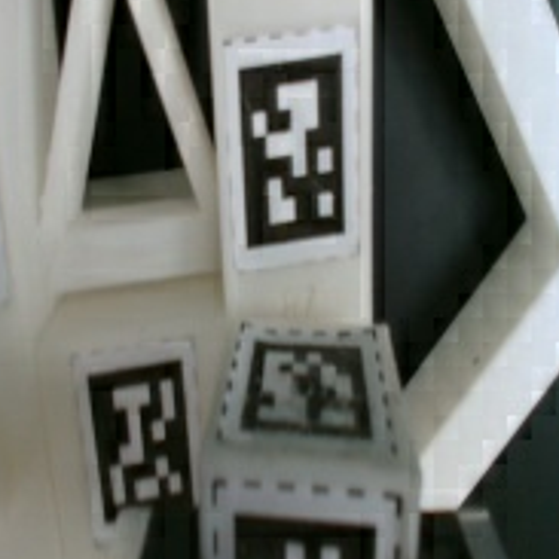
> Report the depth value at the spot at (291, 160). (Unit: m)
0.098 m
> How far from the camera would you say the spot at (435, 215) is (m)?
0.197 m
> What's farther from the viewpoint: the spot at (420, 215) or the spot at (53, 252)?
The spot at (420, 215)
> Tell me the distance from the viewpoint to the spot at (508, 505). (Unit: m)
0.223 m
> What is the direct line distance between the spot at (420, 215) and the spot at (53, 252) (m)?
0.140 m
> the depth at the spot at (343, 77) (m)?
0.096 m
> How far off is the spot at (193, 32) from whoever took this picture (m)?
0.182 m
